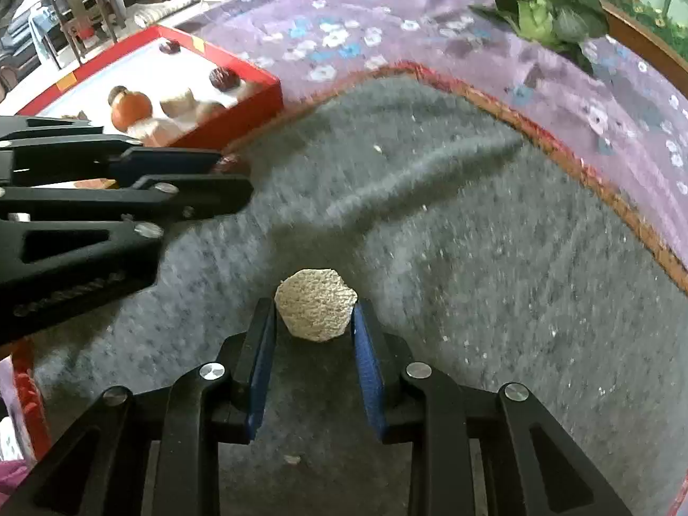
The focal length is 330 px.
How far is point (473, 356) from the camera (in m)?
0.121
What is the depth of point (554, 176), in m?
0.161
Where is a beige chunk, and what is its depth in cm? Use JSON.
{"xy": [315, 303], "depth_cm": 12.6}
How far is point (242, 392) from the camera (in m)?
0.071
